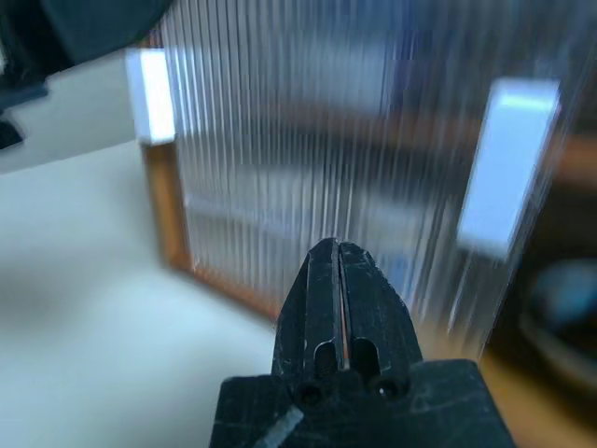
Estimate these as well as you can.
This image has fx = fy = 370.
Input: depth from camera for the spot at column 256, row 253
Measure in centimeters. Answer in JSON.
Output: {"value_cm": 26.9}
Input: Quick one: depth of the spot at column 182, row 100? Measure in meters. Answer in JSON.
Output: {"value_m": 0.249}
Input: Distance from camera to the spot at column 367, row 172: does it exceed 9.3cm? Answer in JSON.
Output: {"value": true}
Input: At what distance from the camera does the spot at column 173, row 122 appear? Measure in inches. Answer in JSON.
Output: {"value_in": 10.4}
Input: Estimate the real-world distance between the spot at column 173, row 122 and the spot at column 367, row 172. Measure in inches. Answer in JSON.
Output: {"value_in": 6.1}
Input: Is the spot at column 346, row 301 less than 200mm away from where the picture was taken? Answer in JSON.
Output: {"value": true}
